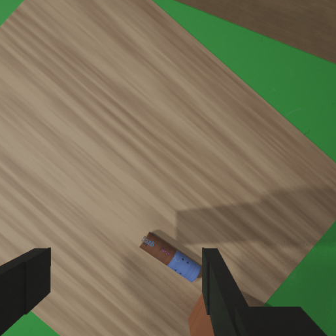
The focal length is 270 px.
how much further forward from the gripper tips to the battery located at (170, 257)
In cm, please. roughly 6.8 cm
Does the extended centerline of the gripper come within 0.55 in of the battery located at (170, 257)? no
